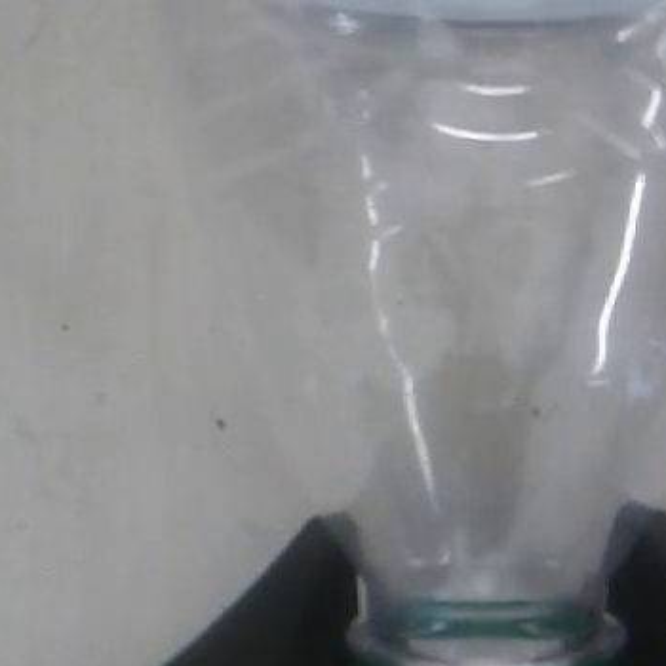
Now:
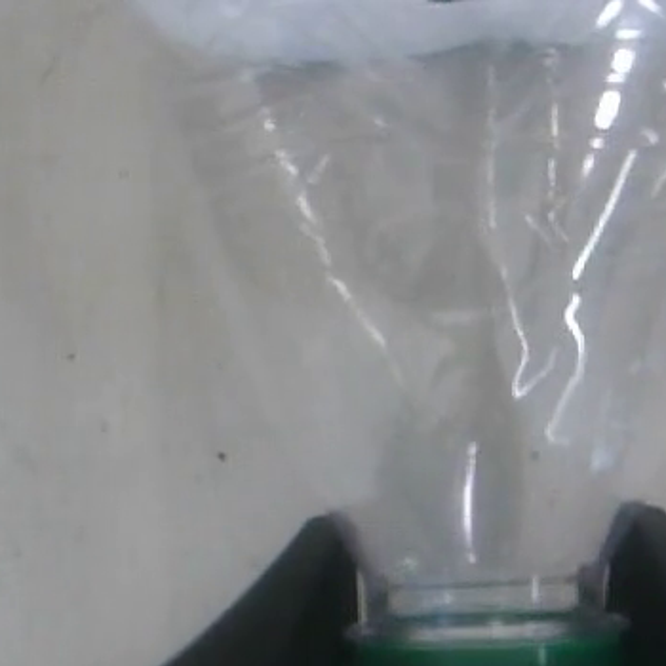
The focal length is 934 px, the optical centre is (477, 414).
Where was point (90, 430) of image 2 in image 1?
[88, 403]
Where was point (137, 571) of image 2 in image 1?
[140, 543]
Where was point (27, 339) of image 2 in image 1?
[23, 313]
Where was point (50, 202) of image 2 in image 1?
[41, 174]
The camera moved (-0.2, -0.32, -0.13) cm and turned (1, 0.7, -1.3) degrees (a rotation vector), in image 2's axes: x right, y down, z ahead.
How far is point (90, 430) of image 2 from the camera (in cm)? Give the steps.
Match in image 1: (88, 403)
Lens distortion: small
Corrected for the turn = (88, 403) rotated by (-1, -0.7, 1.3) degrees = (75, 410)
Shift in y = 410 - 430 = -20 px
Pixels from centre = 410 - 414 = -4 px
Depth = (focal length * move down - pixels from centre * move ahead) / shift = (934 * (-0.32) - (-4) * (-0.13)) / (-20) = (-298.88 - 0.52) / (-20) = -299.4 / (-20) = 15.0 cm
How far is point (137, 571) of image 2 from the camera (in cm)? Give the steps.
Match in image 1: (140, 543)
Lens distortion: small
Corrected for the turn = (140, 543) rotated by (-1, -0.7, 1.3) degrees = (123, 552)
Shift in y = 552 - 571 = -19 px
Pixels from centre = 552 - 414 = 138 px
Depth = (focal length * move down - pixels from centre * move ahead) / shift = (934 * (-0.32) - 138 * (-0.13)) / (-19) = (-298.88 - (-17.94)) / (-19) = -280.94 / (-19) = 14.8 cm
